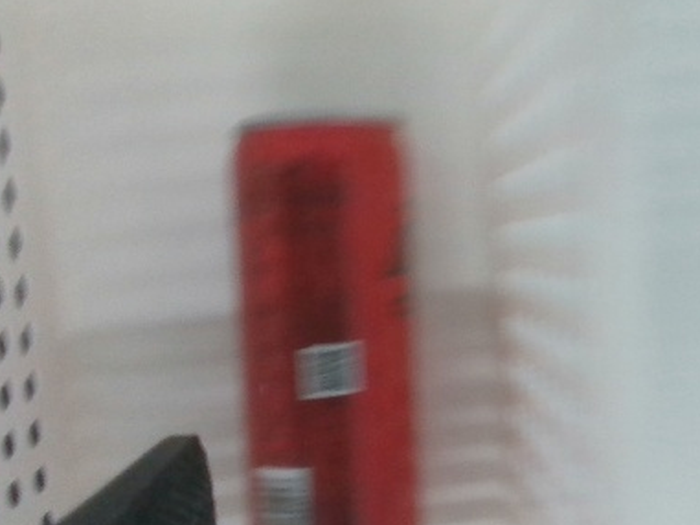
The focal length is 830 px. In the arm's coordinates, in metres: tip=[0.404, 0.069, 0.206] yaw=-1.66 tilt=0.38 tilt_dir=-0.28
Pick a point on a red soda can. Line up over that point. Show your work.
Red soda can: at (322, 351)
Where the gripper would land: (428, 373)
Offset right in the picture: about -0.030 m
Offset up in the picture: about 0.013 m
Picture right, in the arm's axes = (cos(yaw), sin(yaw)) = (cos(-1.66), sin(-1.66)) = (-0.089, -0.996)
Picture up, in the arm's axes = (-sin(yaw), cos(yaw)) = (0.996, -0.089)
Move = offset right * picture right + offset up * picture up = -0.030 * (-0.089, -0.996) + 0.013 * (0.996, -0.089) = (0.016, 0.029) m
Goal = tip + move = (0.404, 0.069) + (0.016, 0.029) = (0.420, 0.098) m
Length of the move = sqrt(0.016^2 + 0.029^2) = 0.033 m
Lined up already (within 0.02 m)? 0.033 >= 0.02, so no
